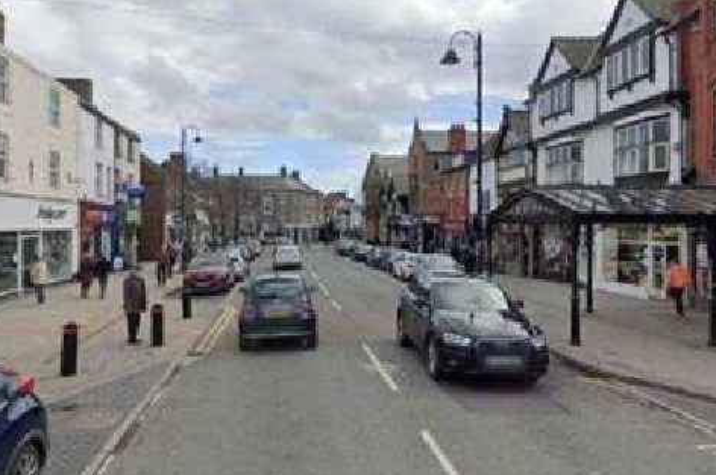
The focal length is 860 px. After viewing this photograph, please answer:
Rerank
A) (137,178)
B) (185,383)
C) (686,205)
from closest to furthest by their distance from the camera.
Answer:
(185,383) < (686,205) < (137,178)

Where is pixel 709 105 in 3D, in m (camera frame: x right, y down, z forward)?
(9.79, -3.67, 24.86)

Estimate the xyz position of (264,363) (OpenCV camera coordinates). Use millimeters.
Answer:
(-1690, 2280, 15377)

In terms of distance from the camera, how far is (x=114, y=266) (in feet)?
151

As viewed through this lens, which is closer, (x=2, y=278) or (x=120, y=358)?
(x=120, y=358)

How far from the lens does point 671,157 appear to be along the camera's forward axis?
2703 cm

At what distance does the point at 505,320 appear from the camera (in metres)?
13.5

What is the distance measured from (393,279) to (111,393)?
3239 centimetres

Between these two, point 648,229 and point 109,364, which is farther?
point 648,229

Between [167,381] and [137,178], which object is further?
[137,178]

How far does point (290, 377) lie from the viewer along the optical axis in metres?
13.8

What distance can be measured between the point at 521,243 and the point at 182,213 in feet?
70.7

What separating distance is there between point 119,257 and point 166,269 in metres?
9.39

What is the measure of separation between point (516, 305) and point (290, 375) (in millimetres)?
4012

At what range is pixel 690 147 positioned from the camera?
2594 centimetres

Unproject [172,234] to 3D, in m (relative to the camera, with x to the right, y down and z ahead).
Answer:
(-14.38, -0.24, 65.67)

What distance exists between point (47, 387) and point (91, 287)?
23.1m

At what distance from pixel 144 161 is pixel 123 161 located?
9.09m

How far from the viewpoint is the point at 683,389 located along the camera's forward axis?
13005mm

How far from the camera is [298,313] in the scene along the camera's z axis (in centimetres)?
1692

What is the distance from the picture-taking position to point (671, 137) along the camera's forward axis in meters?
26.9

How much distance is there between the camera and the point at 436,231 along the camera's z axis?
2866 inches

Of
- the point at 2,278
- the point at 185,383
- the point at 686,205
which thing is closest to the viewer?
the point at 185,383
